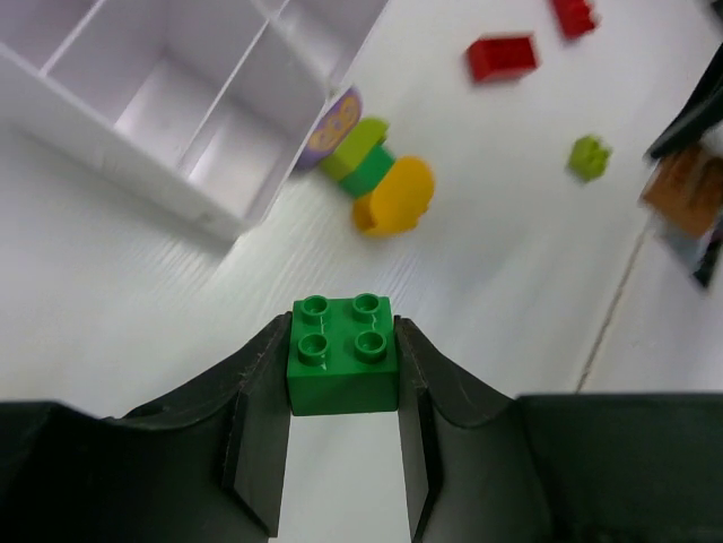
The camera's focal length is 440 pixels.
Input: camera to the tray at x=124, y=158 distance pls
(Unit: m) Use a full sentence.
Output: In this image, the depth of the tray at x=124, y=158 is roughly 0.204 m.
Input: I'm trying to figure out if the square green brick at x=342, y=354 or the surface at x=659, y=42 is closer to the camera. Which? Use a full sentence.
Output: Looking at the square green brick at x=342, y=354 and the surface at x=659, y=42, the camera sits closer to the square green brick at x=342, y=354.
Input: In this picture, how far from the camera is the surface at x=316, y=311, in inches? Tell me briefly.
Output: The surface at x=316, y=311 is at a depth of 5.6 in.
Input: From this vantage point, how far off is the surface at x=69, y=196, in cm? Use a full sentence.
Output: The distance between the lens and the surface at x=69, y=196 is 25.3 cm.
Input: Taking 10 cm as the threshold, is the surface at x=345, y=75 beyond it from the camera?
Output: Yes.
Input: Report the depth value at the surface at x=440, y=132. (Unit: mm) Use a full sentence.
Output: From the viewpoint of this photo, the surface at x=440, y=132 is 372 mm away.
